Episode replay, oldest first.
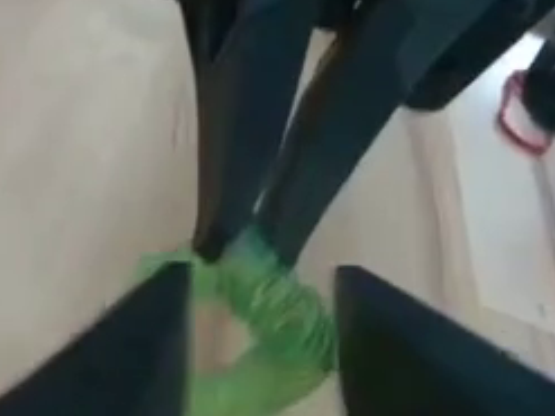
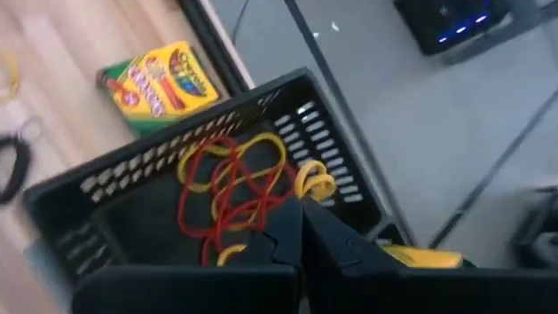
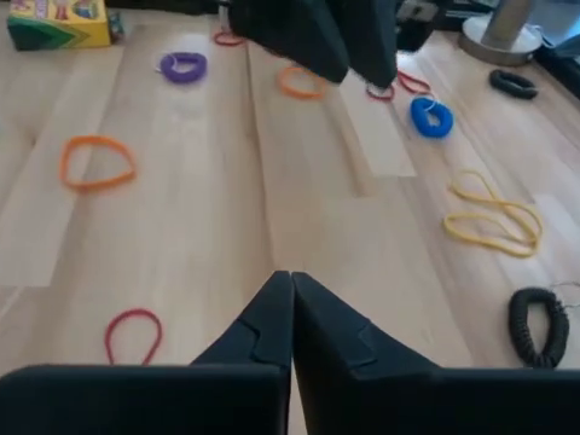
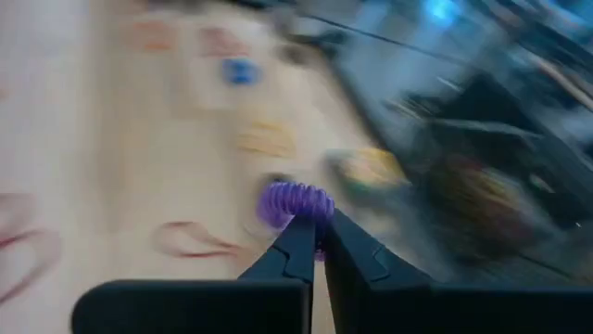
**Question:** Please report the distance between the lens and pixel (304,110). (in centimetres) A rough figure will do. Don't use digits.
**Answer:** Forty-nine centimetres.

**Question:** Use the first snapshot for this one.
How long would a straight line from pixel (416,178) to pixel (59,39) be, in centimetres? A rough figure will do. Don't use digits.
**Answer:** Sixteen centimetres.

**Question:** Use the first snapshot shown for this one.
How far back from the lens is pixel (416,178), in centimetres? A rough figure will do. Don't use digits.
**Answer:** Thirty-one centimetres.

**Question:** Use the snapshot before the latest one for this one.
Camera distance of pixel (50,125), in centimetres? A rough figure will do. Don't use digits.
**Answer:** Thirty-two centimetres.

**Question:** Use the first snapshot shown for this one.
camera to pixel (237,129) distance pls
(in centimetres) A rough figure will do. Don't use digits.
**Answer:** Eleven centimetres.

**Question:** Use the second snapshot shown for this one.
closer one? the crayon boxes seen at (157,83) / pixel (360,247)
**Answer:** Pixel (360,247).

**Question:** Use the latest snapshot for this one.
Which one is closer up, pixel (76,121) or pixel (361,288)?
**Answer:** Pixel (361,288).

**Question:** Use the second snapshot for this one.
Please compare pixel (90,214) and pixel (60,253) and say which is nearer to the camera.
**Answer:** Pixel (60,253).

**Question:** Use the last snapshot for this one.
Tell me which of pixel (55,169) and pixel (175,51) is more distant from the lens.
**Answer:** Pixel (175,51).

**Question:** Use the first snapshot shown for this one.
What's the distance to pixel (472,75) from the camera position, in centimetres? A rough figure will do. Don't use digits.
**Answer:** Fifteen centimetres.

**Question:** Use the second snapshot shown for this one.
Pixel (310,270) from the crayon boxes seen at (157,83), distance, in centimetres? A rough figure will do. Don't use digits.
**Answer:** Twenty-six centimetres.

